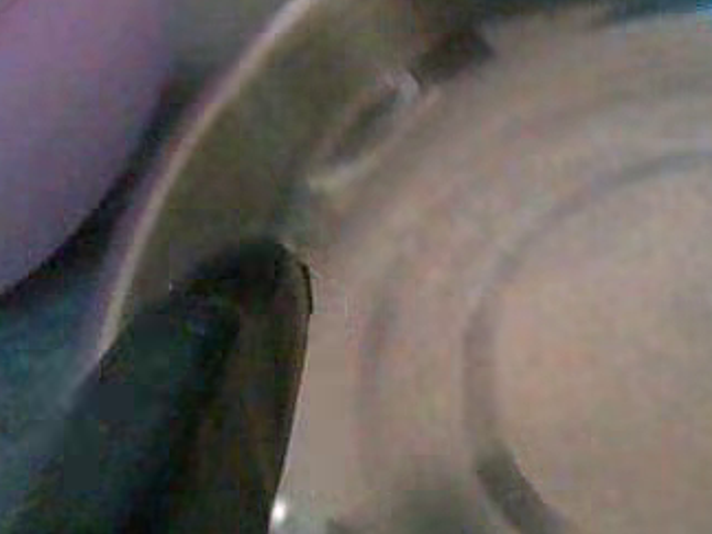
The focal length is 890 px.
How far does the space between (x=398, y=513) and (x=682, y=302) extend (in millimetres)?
50

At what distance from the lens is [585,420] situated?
12.1 cm

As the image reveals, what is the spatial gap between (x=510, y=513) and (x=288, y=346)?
0.04 meters

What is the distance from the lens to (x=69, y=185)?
0.483ft

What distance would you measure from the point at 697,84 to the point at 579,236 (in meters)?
0.04

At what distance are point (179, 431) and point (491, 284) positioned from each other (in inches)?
3.13

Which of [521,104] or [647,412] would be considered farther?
[521,104]

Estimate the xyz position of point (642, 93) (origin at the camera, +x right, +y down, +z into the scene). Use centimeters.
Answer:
(4.9, -3.0, 14.6)

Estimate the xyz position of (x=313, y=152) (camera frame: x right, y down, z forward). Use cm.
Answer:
(-0.7, -1.9, 15.0)

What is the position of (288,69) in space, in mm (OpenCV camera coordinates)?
(-11, -32, 146)

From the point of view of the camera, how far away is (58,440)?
0.218 feet

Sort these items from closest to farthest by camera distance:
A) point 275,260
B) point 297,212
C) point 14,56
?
1. point 275,260
2. point 14,56
3. point 297,212

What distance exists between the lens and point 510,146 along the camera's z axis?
0.489 feet

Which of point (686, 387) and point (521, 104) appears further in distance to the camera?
point (521, 104)

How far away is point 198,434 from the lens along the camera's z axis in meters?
0.07

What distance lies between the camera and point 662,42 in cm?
14.8

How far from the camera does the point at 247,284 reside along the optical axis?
0.285 ft

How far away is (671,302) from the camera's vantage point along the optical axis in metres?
0.12

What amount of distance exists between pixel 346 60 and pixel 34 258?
2.42 inches

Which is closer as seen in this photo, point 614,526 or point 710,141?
point 614,526

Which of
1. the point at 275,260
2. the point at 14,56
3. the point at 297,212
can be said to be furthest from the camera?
the point at 297,212

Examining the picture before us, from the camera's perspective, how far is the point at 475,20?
15.5 centimetres

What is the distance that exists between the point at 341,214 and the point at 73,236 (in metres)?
0.05
